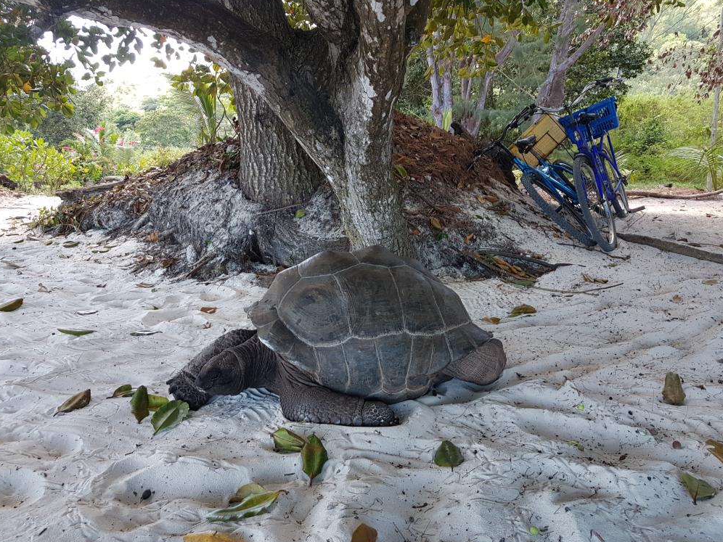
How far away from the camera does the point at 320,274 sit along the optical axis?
2.45 m

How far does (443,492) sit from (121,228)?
235 inches

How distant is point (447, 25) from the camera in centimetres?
349

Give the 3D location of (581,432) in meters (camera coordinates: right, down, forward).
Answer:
(1.05, 0.77, 2.03)

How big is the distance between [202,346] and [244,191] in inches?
96.6

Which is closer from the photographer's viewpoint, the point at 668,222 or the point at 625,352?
the point at 625,352

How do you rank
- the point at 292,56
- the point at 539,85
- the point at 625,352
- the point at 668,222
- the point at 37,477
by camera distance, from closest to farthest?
the point at 37,477, the point at 625,352, the point at 292,56, the point at 668,222, the point at 539,85

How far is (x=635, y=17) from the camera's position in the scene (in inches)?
477

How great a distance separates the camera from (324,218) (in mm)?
4691

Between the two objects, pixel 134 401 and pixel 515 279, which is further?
pixel 515 279

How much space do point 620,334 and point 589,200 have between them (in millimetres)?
2770

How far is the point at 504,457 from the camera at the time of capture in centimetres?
182

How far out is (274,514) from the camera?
1.57 meters

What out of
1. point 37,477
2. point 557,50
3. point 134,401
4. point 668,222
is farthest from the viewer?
point 557,50

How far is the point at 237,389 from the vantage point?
2331mm

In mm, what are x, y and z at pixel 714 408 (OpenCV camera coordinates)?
(1703, 665, 2047)

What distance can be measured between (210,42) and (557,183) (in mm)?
4225

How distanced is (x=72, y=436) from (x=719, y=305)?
4353 millimetres

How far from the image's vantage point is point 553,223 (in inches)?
225

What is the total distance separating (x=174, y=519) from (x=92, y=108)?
28.6 meters

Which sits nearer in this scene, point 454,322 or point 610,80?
point 454,322

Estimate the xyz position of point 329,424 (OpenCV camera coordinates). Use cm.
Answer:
(-16, 78, 218)

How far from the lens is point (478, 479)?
1706 mm
